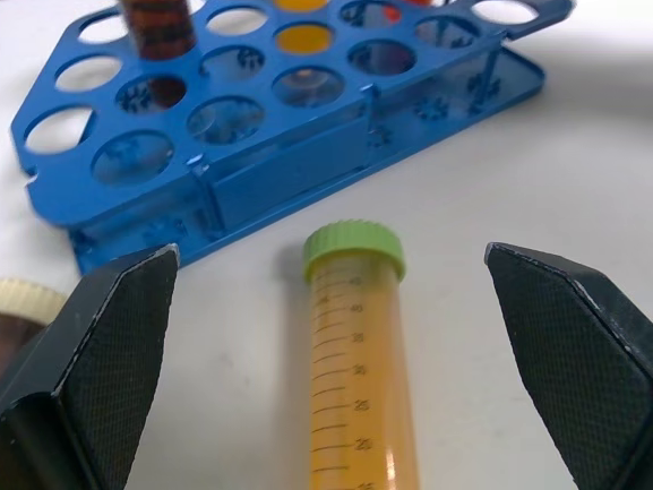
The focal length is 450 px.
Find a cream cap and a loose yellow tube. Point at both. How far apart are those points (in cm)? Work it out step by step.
Cream cap: at (13, 299), depth ≈ 13.9 cm
Loose yellow tube: at (360, 366), depth ≈ 12.3 cm
Offset across the image ≈ 10.7 cm
Depth offset = 13.9 - 12.3 = 1.6 cm
Distance = sqrt(offset across the image^2 + depth offset^2) = sqrt(10.7^2 + 1.6^2) = 10.8 cm
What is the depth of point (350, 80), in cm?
17.5
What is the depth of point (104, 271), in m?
0.076
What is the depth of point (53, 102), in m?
0.183
